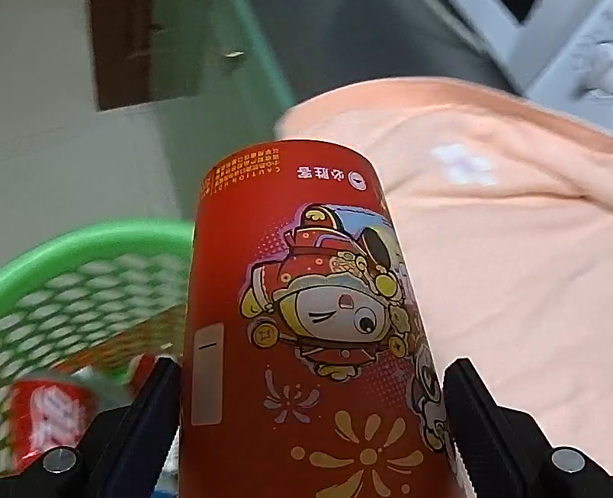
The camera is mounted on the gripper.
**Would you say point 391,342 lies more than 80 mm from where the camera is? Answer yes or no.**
yes

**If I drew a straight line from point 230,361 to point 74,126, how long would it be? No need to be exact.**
I'd say 1196 mm.

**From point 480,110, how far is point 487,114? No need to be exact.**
Around 6 mm.

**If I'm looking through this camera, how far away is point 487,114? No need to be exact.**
That's 300 mm.

